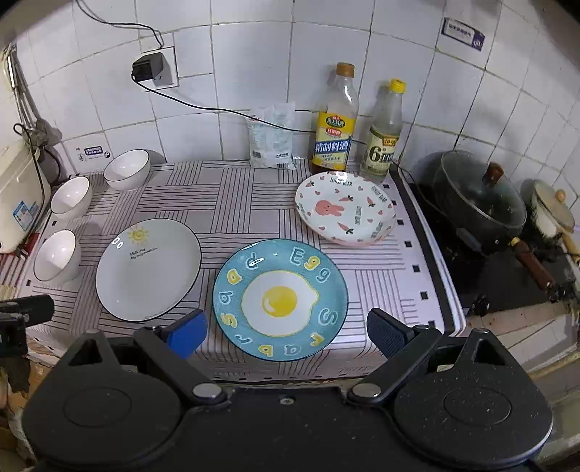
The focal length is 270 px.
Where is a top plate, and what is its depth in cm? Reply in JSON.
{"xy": [148, 269], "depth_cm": 42.5}
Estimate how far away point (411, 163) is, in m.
0.627
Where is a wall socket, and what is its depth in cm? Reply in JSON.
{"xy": [168, 79], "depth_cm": 42.6}
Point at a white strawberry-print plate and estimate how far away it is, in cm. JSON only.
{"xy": [347, 208], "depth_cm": 51.9}
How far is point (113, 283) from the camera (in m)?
0.394
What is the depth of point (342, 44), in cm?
39.3
